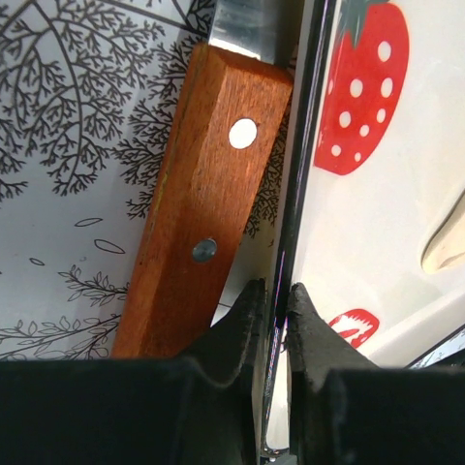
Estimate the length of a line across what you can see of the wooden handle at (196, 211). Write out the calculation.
True span ≈ 2.3 cm
Opposite edges: (153, 198), (244, 225)
Span in the image = √((244 - 153)² + (225 - 198)²) = 95 px
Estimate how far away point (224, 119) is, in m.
0.086
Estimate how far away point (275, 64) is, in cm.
9.9
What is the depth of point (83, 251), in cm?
10.0
